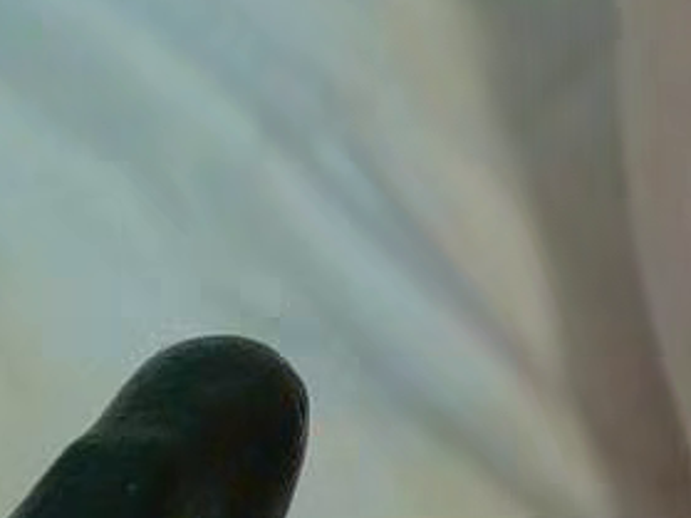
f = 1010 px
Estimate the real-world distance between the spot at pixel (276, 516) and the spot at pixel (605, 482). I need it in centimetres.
10.3 centimetres
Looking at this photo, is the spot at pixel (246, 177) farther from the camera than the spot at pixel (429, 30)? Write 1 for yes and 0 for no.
0
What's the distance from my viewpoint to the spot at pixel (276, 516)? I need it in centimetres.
9.8 centimetres
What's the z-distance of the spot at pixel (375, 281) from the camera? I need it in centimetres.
20.5 centimetres
